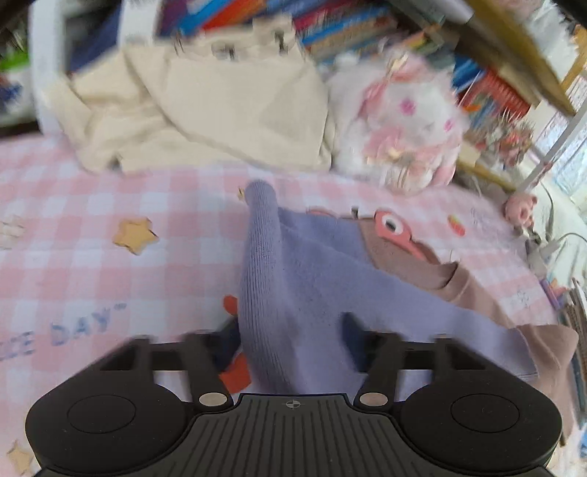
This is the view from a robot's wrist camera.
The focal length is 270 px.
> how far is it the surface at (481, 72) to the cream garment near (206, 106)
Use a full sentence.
The surface at (481, 72) and the cream garment near (206, 106) are 50.3 cm apart.
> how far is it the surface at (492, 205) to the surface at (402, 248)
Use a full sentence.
The surface at (492, 205) and the surface at (402, 248) are 41.8 cm apart.
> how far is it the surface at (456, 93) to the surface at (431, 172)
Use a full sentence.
The surface at (456, 93) and the surface at (431, 172) are 20.5 cm apart.
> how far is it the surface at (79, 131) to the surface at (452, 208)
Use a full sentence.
The surface at (79, 131) and the surface at (452, 208) are 52.3 cm apart.
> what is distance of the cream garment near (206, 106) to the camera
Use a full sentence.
The camera is separated from the cream garment near (206, 106) by 24.2 cm.
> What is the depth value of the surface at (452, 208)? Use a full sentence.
In this image, the depth of the surface at (452, 208) is roughly 39.6 cm.
